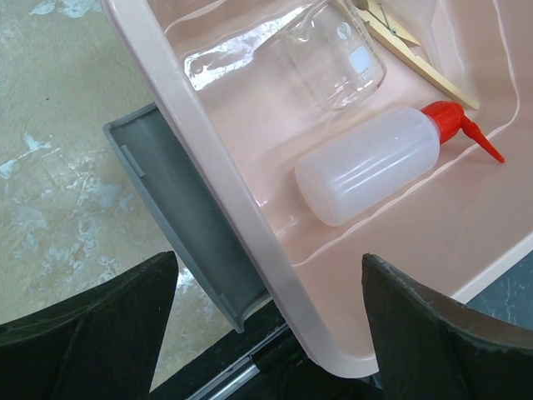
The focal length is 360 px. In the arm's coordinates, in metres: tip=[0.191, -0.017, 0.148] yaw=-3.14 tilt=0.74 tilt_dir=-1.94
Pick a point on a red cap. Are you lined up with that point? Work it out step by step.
Red cap: pixel (444, 112)
Spot straight below the gripper: (268, 261)
Gap right in the picture ~ 0.176 m
Gap up in the picture ~ 0.075 m
Picture right, in the arm's axes = (cos(yaw), sin(yaw)) = (cos(-3.14), sin(-3.14)) = (-1.000, -0.002)
Picture up, in the arm's axes = (-sin(yaw), cos(yaw)) = (0.002, -1.000)
Move = gap right * picture right + gap up * picture up = 0.176 * (-1.000, -0.002) + 0.075 * (0.002, -1.000) = (-0.176, -0.075) m
Goal = tip + move = (0.191, -0.017) + (-0.176, -0.075) = (0.015, -0.092) m
Distance to move = sqrt((-0.176)**2 + (-0.075)**2) = 0.191 m
Lined up (within 0.02 m)? 0.191 >= 0.02, so no
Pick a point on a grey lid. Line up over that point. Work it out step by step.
Grey lid: pixel (157, 164)
Spot straight below the gripper: (268, 261)
Gap right in the picture ~ -0.042 m
Gap up in the picture ~ 0.039 m
Picture right, in the arm's axes = (cos(yaw), sin(yaw)) = (cos(-3.14), sin(-3.14)) = (-1.000, -0.002)
Picture up, in the arm's axes = (-sin(yaw), cos(yaw)) = (0.002, -1.000)
Move = gap right * picture right + gap up * picture up = -0.042 * (-1.000, -0.002) + 0.039 * (0.002, -1.000) = (0.042, -0.039) m
Goal = tip + move = (0.191, -0.017) + (0.042, -0.039) = (0.233, -0.056) m
Distance to move = sqrt(0.042**2 + (-0.039)**2) = 0.057 m
Lined up already (within 0.02 m)? 0.057 >= 0.02, so no
